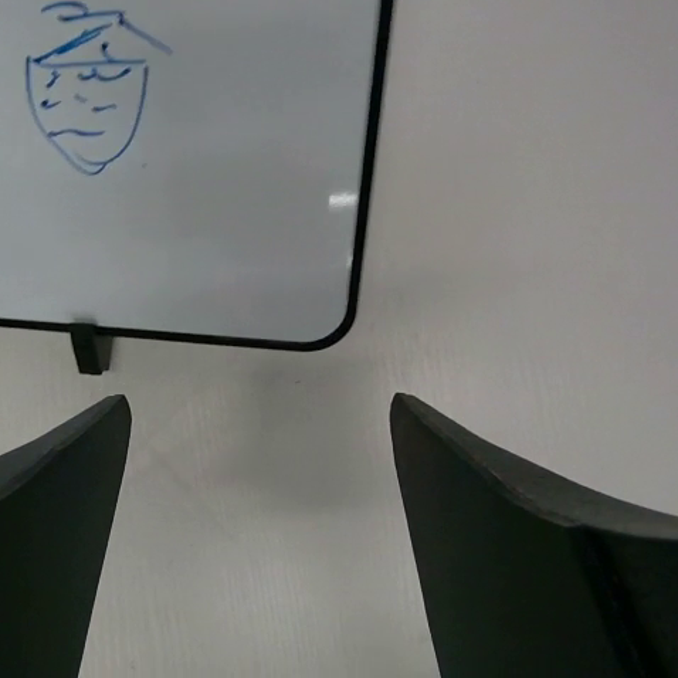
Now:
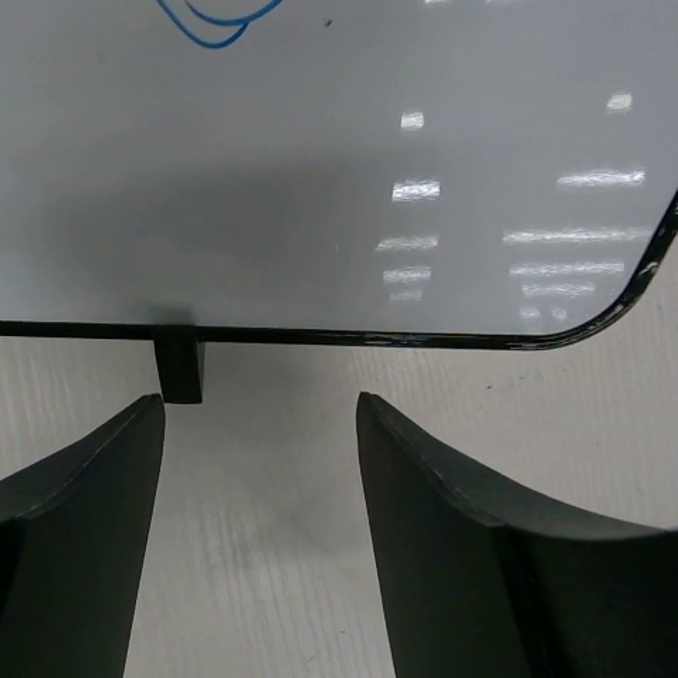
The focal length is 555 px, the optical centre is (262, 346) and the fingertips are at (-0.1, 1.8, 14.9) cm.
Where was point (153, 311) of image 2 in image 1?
[72, 316]
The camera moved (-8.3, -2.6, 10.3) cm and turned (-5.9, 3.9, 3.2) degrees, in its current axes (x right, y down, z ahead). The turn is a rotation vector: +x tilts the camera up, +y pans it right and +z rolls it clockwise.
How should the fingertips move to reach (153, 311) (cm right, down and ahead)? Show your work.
In image 1: (72, 316)
Lens distortion: small
With the camera's turn undone = (72, 316) rotated by (5.9, -3.9, -3.2) degrees = (23, 269)
Disparity in x = 23 − 153 = -130 px
Pixels from centre = 23 − 262 = -239 px
Depth = (focal length × move right − pixels from centre × move ahead) ÷ disparity = (555 × (-8.3) − (-239) × 10.3) ÷ (-130) = (-4606.5 − (-2461.7)) ÷ (-130) = -2144.8 ÷ (-130) = 16.5 cm
Right of the camera = (x − centre x) × depth ÷ focal length = (153 − 262) × 16.5 ÷ 555 = -3.2 cm
Down from the camera = (y − centre y) × depth ÷ focal length = (311 − 346) × 16.5 ÷ 555 = -1.0 cm
Offset = (right, down, depth) − fingertips = (-3.2, -1.0, 16.5) − (-0.1, 1.8, 14.9) = (-3.1, -2.8, 1.6) cm
Would the fingertips close on that exact spot? no
